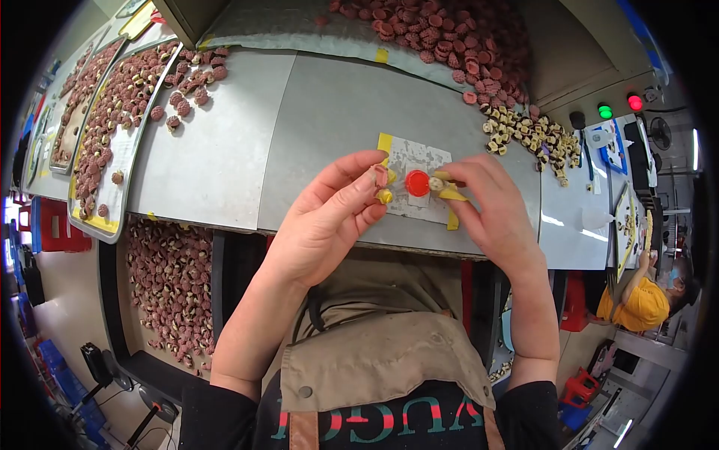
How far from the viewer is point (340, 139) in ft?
0.796

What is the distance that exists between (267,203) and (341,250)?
0.096 meters

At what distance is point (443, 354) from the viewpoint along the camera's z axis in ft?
0.582

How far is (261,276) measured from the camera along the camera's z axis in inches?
7.85

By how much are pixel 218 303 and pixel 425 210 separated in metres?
0.327

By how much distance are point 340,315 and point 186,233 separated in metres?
0.357

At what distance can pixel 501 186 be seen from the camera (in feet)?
0.564

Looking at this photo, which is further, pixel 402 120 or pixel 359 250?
pixel 359 250

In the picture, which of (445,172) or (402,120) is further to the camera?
(402,120)

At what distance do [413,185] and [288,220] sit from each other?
13.9 cm

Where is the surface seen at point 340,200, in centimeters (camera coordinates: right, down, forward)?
(-1.3, -2.4, 18.0)

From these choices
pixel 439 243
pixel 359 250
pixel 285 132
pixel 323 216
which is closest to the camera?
pixel 323 216

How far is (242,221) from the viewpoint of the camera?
0.761 feet

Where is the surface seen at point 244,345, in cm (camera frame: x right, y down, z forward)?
(-12.5, 12.7, 21.3)

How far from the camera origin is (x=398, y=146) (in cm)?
24.9

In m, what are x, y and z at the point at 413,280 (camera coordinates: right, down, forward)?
(0.099, 0.085, 0.390)

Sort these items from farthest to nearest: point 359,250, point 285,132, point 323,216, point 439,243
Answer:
point 359,250 > point 439,243 > point 285,132 > point 323,216

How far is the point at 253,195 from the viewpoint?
0.233 m

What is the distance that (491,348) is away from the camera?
1.649 feet

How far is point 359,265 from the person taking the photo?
1.271 ft

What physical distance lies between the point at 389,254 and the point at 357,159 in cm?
23.2

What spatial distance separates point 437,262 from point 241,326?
34.5 cm

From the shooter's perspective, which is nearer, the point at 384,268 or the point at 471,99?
the point at 471,99
